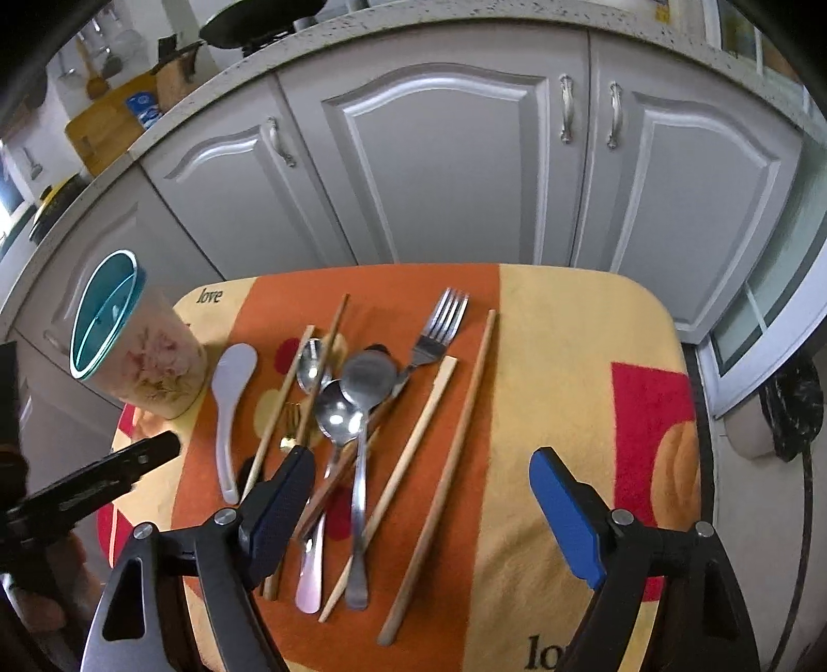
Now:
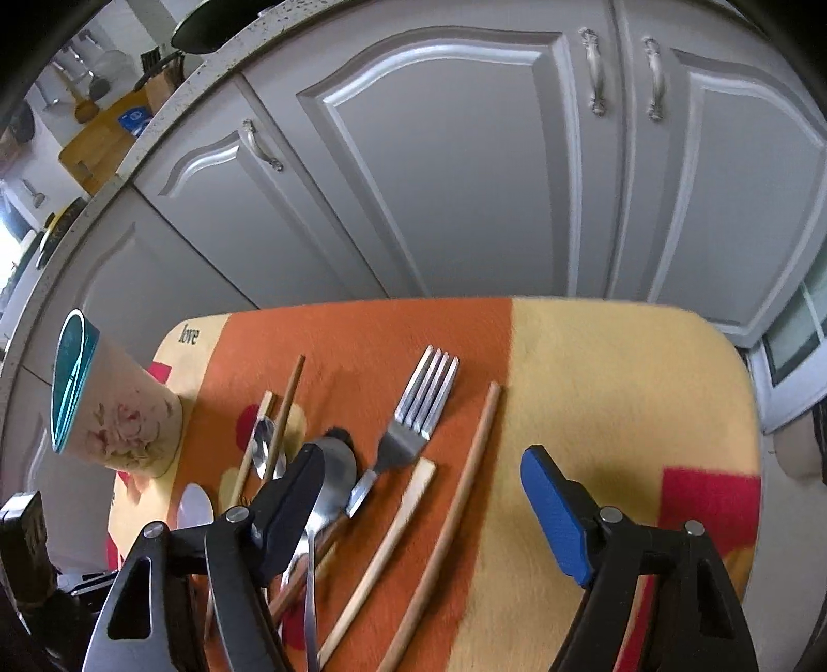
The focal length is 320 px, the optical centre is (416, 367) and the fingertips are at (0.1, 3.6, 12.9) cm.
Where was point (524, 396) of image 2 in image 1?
[512, 320]
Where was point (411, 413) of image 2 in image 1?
[436, 328]
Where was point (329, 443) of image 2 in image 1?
[372, 353]
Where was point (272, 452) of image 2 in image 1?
[321, 364]
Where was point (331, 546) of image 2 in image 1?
[376, 428]
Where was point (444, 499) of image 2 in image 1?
[464, 381]
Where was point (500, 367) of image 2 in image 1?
[494, 303]
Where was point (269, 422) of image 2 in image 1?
[316, 342]
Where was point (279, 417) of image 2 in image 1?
[326, 339]
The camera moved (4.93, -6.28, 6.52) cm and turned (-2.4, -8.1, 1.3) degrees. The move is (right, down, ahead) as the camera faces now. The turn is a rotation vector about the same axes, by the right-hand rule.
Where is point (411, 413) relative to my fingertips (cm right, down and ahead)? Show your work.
In image 1: (436, 328)
Lens distortion: small
Without the rotation = (436, 328) rotated by (2.4, 8.1, -1.3) degrees = (481, 312)
Shift in y = 312 − 413 = -101 px
Pixels from centre = 312 − 367 = -55 px
Depth = (focal length × move down − pixels from centre × move ahead) / shift = (320 × (-6.28) − (-55) × 6.52) / (-101) = (-2009.6 − (-358.6)) / (-101) = -1651 / (-101) = 16.3 cm
Right of the camera = (x − centre x) × depth / focal length = (411 − 416) × 16.3 / 320 = -0.3 cm
Down from the camera = (y − centre y) × depth / focal length = (413 − 367) × 16.3 / 320 = 2.3 cm
Offset = (right, down, depth) − fingertips = (-0.3, 2.3, 16.3) − (0.1, 3.6, 12.9) = (-0.4, -1.3, 3.4) cm
Between the fingers? no
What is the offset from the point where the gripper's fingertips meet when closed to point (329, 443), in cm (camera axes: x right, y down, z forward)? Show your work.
In image 1: (372, 353)
Lens distortion: small
Without the rotation = (372, 353) rotated by (2.4, 8.1, -1.3) degrees = (417, 340)
Shift in y = 340 − 443 = -103 px
Pixels from centre = 340 − 367 = -27 px
Depth = (focal length × move down − pixels from centre × move ahead) / shift = (320 × (-6.28) − (-27) × 6.52) / (-103) = (-2009.6 − (-176.04)) / (-103) = -1833.56 / (-103) = 17.8 cm
Right of the camera ≈ -5.1 cm
Down from the camera ≈ 4.5 cm
Offset = (right, down, depth) − fingertips = (-5.1, 4.5, 17.8) − (0.1, 3.6, 12.9) = (-5.2, 0.9, 4.9) cm
Between the fingers? no
